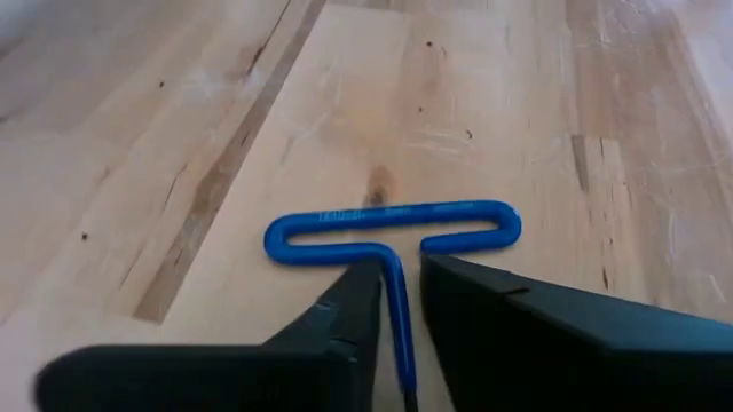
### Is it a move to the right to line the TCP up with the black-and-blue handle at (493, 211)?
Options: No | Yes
Yes

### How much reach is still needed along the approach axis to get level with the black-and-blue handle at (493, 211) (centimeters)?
1.6 cm.

